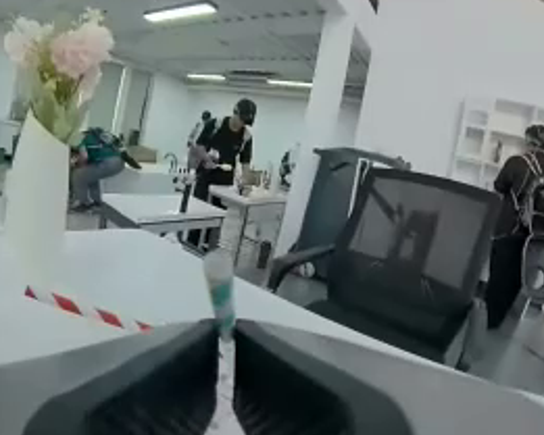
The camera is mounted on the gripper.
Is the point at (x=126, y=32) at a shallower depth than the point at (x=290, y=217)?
no
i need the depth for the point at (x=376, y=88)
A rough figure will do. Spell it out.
twelve feet
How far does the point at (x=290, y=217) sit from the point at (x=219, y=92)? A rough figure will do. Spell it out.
seventeen feet
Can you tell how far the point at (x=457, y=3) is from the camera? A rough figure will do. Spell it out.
nine feet
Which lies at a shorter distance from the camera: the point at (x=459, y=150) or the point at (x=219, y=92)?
the point at (x=459, y=150)
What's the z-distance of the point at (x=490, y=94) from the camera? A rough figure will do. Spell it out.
nine feet
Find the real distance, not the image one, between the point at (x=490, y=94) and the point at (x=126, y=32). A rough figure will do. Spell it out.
nineteen feet
